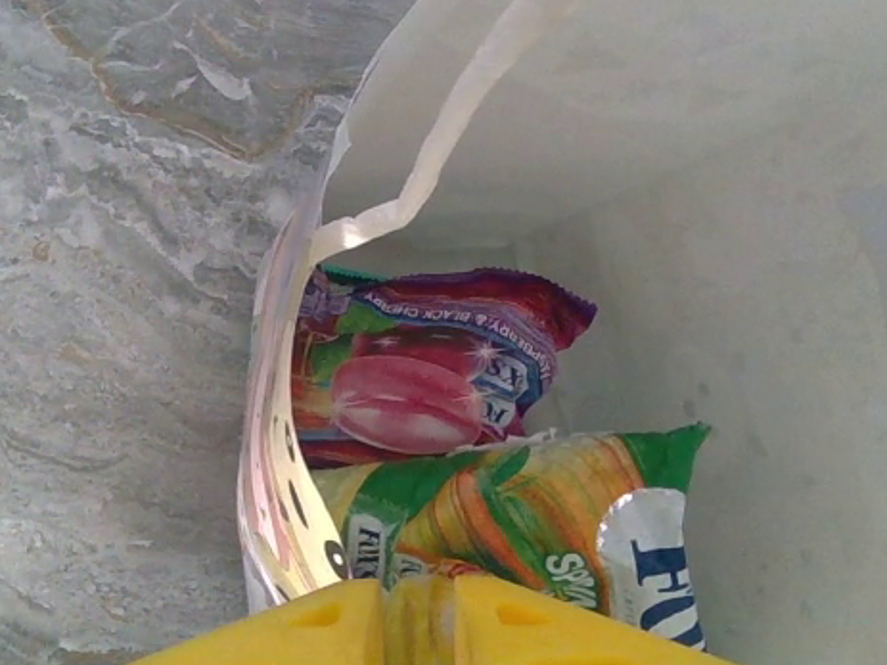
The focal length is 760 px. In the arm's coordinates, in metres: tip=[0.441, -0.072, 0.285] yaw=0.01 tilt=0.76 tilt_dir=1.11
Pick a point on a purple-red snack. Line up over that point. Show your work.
Purple-red snack: pixel (424, 376)
Spot straight below the gripper: (177, 528)
Gap right in the picture ≈ 0.062 m
Gap up in the picture ≈ 0.053 m
Picture right, in the arm's axes = (cos(yaw), sin(yaw)) = (cos(0.01), sin(0.01)) = (1.000, 0.010)
Picture up, in the arm's axes = (-sin(yaw), cos(yaw)) = (-0.010, 1.000)
Move = gap right × picture right + gap up × picture up = 0.062 × (1.000, 0.010) + 0.053 × (-0.010, 1.000) = (0.061, 0.054) m
Target = tip + move = (0.441, -0.072) + (0.061, 0.054) = (0.502, -0.018) m
Length of the move = √(0.061² + 0.054²) = 0.081 m
Lined up before the move (within 0.02 m)? 0.081 ≥ 0.02, so no
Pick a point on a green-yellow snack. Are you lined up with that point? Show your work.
Green-yellow snack: pixel (548, 516)
Spot straight below the gripper: (177, 528)
Gap right in the picture ≈ 0.078 m
Gap up in the picture ≈ 0.009 m
Picture right, in the arm's axes = (cos(yaw), sin(yaw)) = (cos(0.01), sin(0.01)) = (1.000, 0.010)
Picture up, in the arm's axes = (-sin(yaw), cos(yaw)) = (-0.010, 1.000)
Move = gap right × picture right + gap up × picture up = 0.078 × (1.000, 0.010) + 0.009 × (-0.010, 1.000) = (0.078, 0.010) m
Target = tip + move = (0.441, -0.072) + (0.078, 0.010) = (0.519, -0.062) m
Length of the move = √(0.078² + 0.010²) = 0.079 m
Lined up (within 0.02 m)? 0.079 ≥ 0.02, so no
